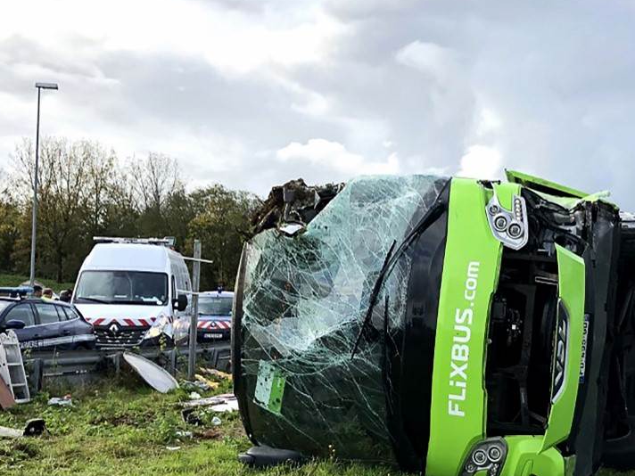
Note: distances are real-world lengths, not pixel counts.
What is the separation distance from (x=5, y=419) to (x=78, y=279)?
8215 millimetres

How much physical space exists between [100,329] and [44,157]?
3775cm

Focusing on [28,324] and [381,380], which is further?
[28,324]

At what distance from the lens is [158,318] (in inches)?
580

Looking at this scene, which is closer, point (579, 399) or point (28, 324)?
point (579, 399)

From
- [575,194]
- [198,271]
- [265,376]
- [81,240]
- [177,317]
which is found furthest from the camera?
[81,240]

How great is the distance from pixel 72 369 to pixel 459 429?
23.6ft

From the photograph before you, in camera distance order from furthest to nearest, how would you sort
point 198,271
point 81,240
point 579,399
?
point 81,240
point 198,271
point 579,399

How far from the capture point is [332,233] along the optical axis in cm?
521

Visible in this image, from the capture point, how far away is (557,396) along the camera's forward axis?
442 centimetres

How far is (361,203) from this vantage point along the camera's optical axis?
206 inches

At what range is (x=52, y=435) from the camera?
707cm

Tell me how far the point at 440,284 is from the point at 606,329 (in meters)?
1.11

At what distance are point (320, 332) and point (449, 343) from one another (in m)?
0.89

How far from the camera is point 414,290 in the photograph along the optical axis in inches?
187

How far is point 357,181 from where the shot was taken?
539 cm

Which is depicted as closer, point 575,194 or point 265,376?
point 265,376

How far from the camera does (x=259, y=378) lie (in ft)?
17.5

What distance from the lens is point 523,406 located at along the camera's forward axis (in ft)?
15.2

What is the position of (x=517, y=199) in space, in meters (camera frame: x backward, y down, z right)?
(-4.80, -0.24, 1.25)

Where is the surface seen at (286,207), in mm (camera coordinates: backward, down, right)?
(-5515, -219, -219)

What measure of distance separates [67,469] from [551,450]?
3.51 meters

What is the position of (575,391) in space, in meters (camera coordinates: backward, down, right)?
(-4.45, 0.90, 1.50)
